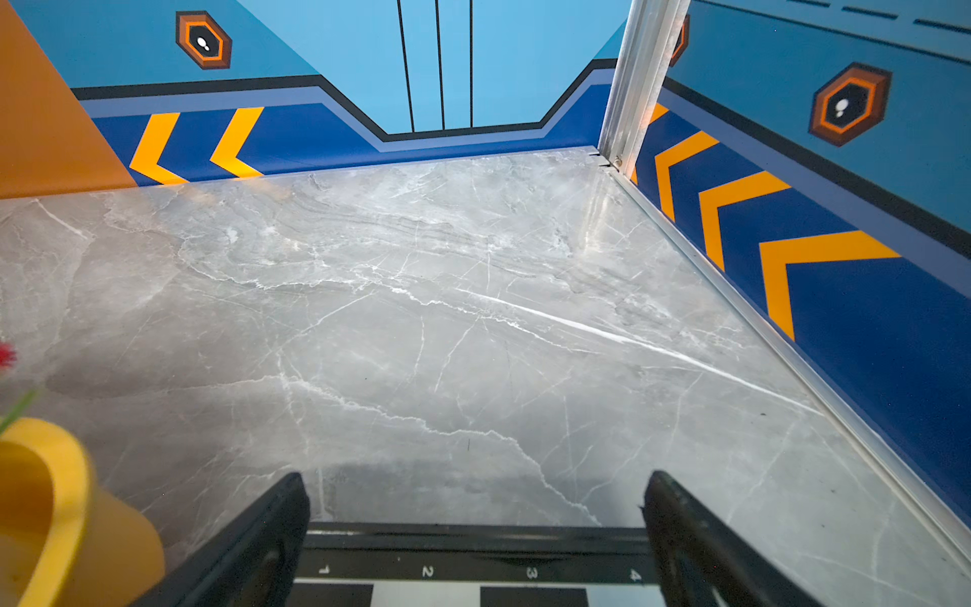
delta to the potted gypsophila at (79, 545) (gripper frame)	Left 11 cm, down 1 cm, back 1 cm
